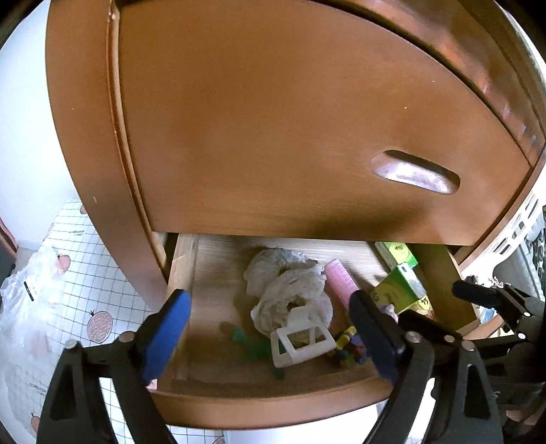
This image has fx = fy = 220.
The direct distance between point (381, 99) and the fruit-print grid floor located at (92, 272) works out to 54.6 cm.
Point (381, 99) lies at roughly 8.5 cm from the camera.
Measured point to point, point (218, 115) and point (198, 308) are 18.2 cm apart.
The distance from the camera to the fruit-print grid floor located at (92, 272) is 34.6 cm.
